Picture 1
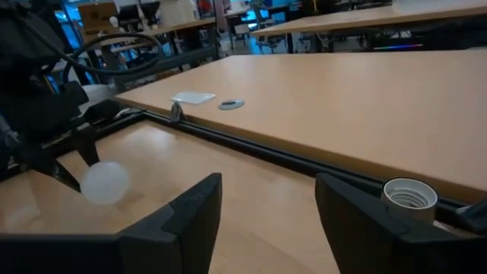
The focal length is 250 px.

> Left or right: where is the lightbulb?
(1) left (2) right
(1)
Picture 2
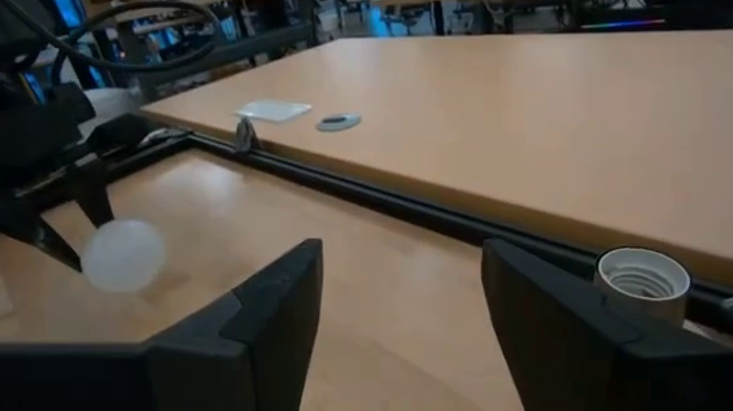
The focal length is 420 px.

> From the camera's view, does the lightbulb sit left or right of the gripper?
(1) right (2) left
(2)
